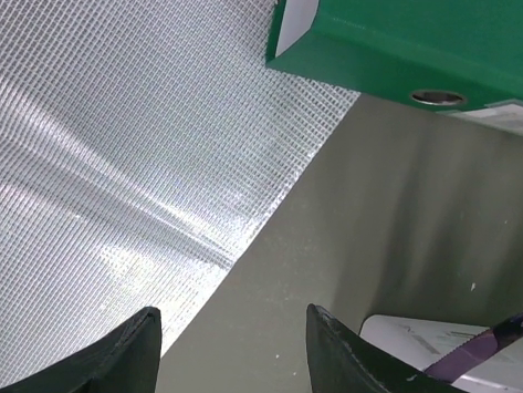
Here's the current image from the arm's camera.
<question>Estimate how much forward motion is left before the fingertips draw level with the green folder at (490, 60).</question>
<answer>109mm</answer>
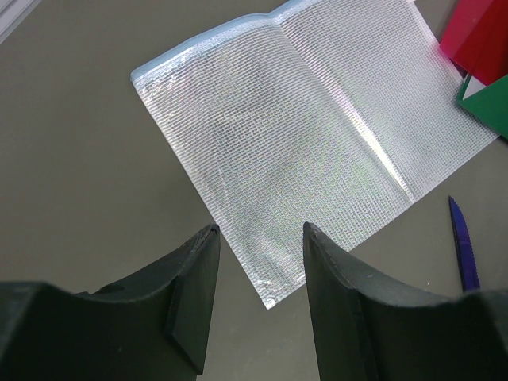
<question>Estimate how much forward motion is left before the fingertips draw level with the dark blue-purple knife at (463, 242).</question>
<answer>85mm</answer>
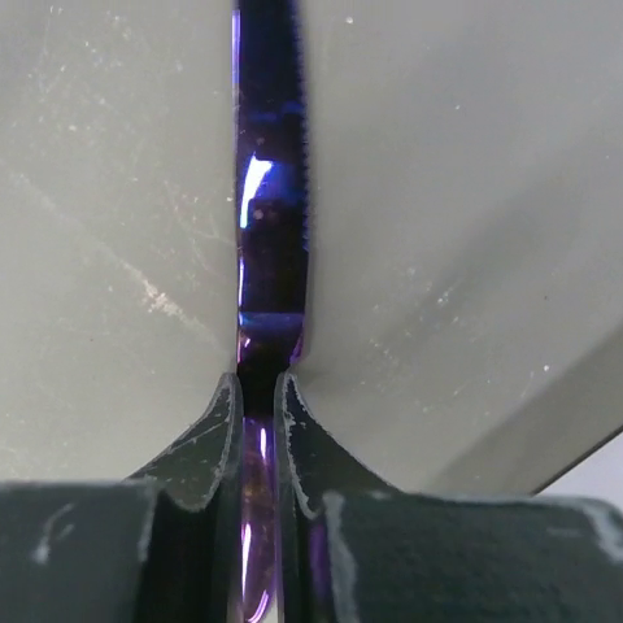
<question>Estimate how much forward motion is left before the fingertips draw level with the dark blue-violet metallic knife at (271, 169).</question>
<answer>32mm</answer>
